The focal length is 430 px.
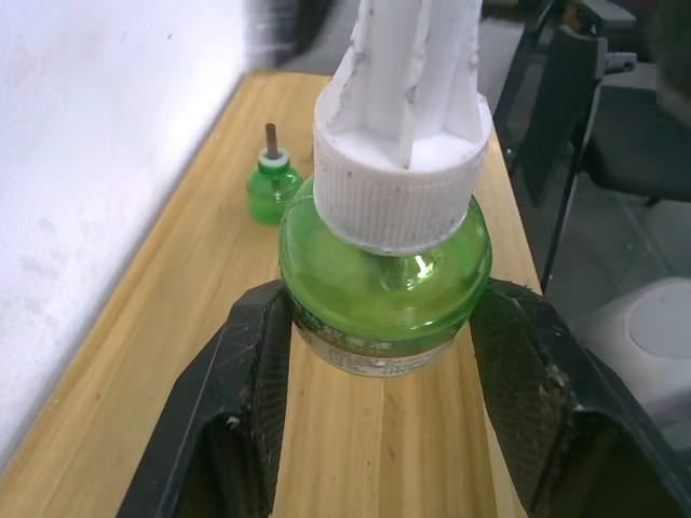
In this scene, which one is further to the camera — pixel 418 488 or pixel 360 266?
pixel 418 488

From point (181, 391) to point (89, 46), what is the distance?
25.9 cm

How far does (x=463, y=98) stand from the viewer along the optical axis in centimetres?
5.9

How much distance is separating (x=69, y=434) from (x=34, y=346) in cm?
5.6

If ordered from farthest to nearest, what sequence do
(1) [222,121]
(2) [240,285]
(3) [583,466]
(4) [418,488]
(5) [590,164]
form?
1. (5) [590,164]
2. (1) [222,121]
3. (2) [240,285]
4. (4) [418,488]
5. (3) [583,466]

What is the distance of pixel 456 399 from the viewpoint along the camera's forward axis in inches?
9.62

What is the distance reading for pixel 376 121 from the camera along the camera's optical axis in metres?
0.060

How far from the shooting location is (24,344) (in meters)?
0.229

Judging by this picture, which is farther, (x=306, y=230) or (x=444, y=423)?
(x=444, y=423)

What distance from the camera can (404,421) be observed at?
0.770ft

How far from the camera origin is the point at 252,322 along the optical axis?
0.073 m

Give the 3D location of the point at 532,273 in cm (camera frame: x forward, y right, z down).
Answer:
(32.1, 14.1, 1.3)

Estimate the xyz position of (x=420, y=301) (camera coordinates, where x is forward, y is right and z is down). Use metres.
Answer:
(0.075, 0.013, 0.008)

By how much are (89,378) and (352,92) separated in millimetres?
245

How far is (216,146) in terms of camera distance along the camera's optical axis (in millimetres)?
387

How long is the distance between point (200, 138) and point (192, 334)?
0.214 metres

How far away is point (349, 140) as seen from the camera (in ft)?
0.201

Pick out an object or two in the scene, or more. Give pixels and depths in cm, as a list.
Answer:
- bare wick (271, 140): 27.8 cm
